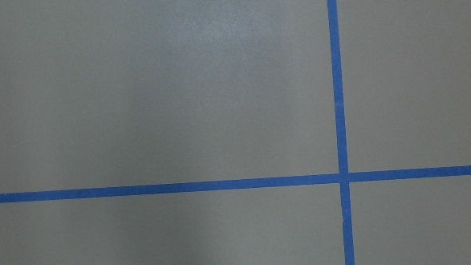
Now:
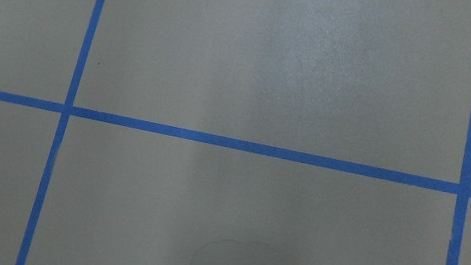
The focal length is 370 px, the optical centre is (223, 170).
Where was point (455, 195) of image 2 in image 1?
[338, 184]
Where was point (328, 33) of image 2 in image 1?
[199, 66]
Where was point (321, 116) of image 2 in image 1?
[213, 145]
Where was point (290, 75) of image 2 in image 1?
[175, 113]
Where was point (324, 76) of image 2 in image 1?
[206, 107]
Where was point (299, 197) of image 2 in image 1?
[213, 221]
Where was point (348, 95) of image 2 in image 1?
[231, 120]
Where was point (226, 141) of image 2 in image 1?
[135, 190]
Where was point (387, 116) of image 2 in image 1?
[268, 130]
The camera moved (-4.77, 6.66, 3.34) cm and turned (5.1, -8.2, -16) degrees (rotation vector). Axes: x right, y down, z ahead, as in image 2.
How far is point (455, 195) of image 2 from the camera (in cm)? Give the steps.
Match in image 1: (338, 184)
Lens distortion: small
Without the rotation = (338, 184) rotated by (-5.1, 8.2, 16) degrees = (386, 260)
Disparity in x = 386 - 455 = -69 px
Pixels from centre = 386 - 223 = 163 px
Depth = (focal length * move right - pixels from centre * move ahead) / disparity = (370 * (-4.77) - 163 * 3.34) / (-69) = (-1764.9 - 544.42) / (-69) = -2309.32 / (-69) = 33.5 cm
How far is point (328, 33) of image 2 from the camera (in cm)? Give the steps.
Match in image 1: (199, 66)
Lens distortion: small
Without the rotation = (199, 66) rotated by (-5.1, 8.2, 16) degrees = (276, 105)
Disparity in y = 105 - 33 = 72 px
Pixels from centre = 105 - 170 = -65 px
Depth = (focal length * move down - pixels from centre * move ahead) / disparity = (370 * 6.66 - (-65) * 3.34) / 72 = (2464.2 - (-217.1)) / 72 = 2681.3 / 72 = 37.2 cm
